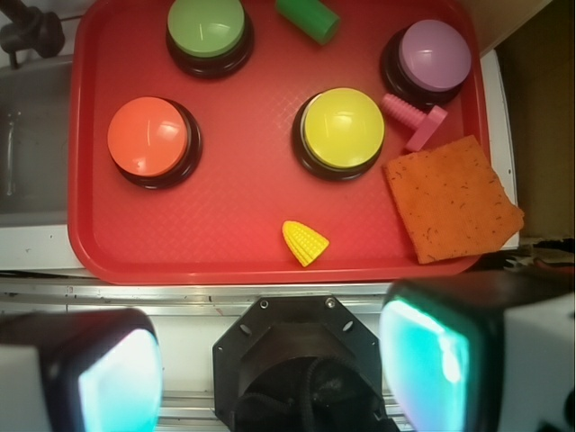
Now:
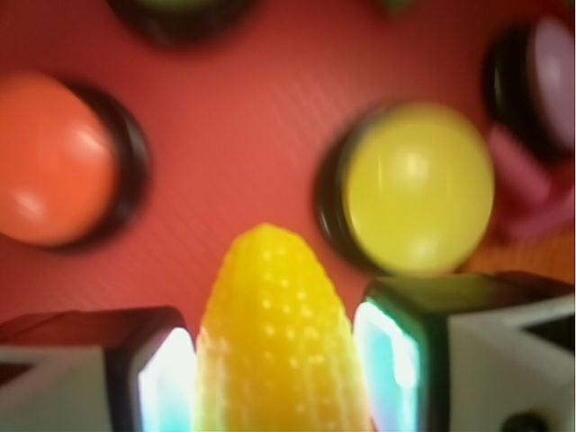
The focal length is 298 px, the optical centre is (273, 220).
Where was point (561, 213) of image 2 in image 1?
[430, 128]
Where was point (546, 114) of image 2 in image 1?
[413, 79]
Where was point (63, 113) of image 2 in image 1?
[165, 114]
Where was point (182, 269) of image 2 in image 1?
[227, 195]
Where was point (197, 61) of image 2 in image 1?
[223, 85]
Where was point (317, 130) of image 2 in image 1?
[291, 111]
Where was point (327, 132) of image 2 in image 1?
[296, 112]
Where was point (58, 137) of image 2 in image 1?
[164, 125]
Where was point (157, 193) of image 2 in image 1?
[210, 155]
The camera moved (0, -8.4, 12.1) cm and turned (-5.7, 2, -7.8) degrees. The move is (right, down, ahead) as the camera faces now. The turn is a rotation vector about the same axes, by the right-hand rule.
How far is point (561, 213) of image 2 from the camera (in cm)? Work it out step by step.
In image 1: (430, 128)
Lens distortion: too large to triangulate
Depth by eye ≈ 13.0 cm
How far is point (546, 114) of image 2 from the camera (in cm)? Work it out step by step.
In image 1: (413, 79)
Lens distortion: too large to triangulate
Depth by eye ≈ 13.4 cm
